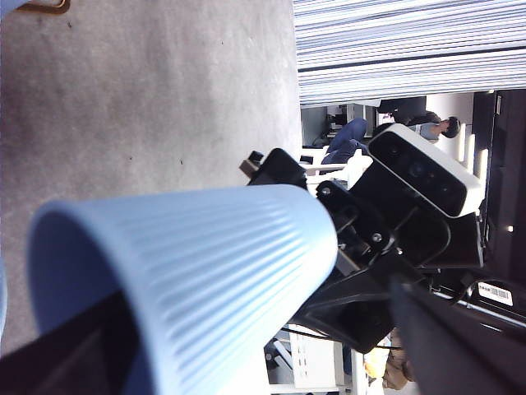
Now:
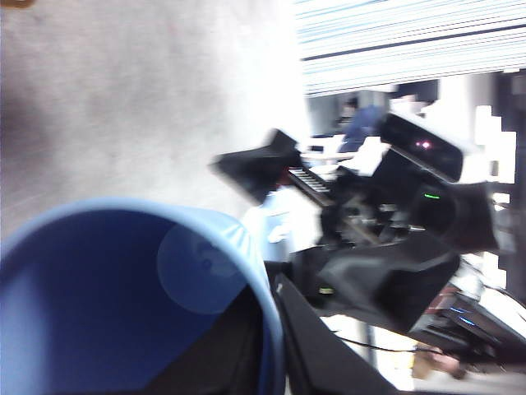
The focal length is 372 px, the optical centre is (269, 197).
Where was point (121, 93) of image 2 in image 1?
[139, 98]
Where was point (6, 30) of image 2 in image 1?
[42, 35]
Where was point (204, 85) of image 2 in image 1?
[212, 93]
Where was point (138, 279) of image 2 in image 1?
hidden
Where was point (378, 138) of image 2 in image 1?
moved
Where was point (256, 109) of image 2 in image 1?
[258, 118]
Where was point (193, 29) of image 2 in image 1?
[205, 39]
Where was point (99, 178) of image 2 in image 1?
[116, 178]
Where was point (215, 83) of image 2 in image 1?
[222, 92]
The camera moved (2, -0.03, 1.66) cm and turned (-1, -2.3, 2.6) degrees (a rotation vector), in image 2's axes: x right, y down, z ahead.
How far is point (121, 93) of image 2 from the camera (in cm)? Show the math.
Same point in image 1: (139, 98)
Lens distortion: small
Corrected for the turn = (139, 98) rotated by (1, 2.3, -2.6) degrees = (151, 98)
Disparity in x = 151 − 121 = 30 px
Pixels from centre = 151 − 269 = -118 px
Depth = (focal length × move right − pixels from centre × move ahead) ÷ disparity = (372 × 2 − (-118) × 1.66) ÷ 30 = (744 − (-195.88)) ÷ 30 = 939.88 ÷ 30 = 31.3 cm
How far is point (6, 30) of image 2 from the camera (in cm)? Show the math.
Same point in image 1: (42, 35)
Lens distortion: small
Corrected for the turn = (42, 35) rotated by (1, 2.3, -2.6) degrees = (53, 41)
Disparity in x = 53 − 6 = 47 px
Pixels from centre = 53 − 269 = -216 px
Depth = (focal length × move right − pixels from centre × move ahead) ÷ disparity = (372 × 2 − (-216) × 1.66) ÷ 47 = (744 − (-358.56)) ÷ 47 = 1102.56 ÷ 47 = 23.5 cm
